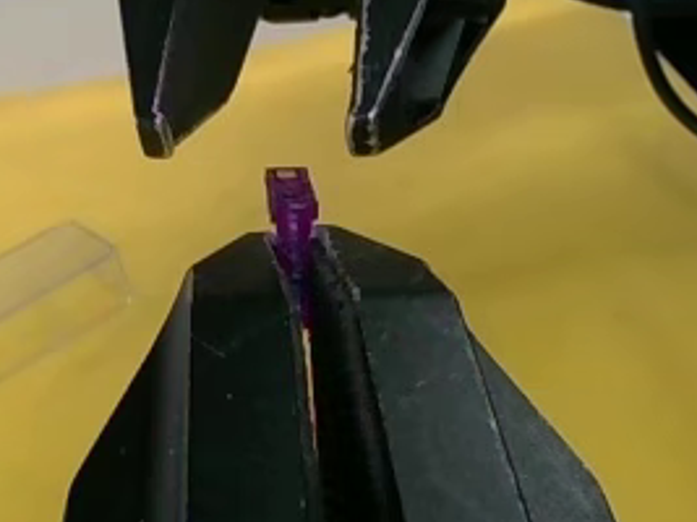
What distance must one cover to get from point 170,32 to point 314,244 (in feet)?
0.17

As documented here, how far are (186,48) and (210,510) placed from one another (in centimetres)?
9.0

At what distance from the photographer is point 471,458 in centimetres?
6.9

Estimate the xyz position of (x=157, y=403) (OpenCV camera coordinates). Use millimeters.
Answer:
(-13, 10, 71)

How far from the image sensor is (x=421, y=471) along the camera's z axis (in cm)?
6.8

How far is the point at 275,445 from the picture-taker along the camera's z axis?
0.07 metres

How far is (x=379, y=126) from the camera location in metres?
0.12

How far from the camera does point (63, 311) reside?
0.35 m

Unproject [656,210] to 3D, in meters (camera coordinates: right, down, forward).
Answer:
(0.096, -0.017, 0.346)

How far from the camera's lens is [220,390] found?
71mm

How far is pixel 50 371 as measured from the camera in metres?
0.33

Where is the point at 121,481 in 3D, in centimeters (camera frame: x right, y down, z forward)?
(-1.5, 1.4, 6.7)

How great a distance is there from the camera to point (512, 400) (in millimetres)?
74

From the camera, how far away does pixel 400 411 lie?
0.07 m
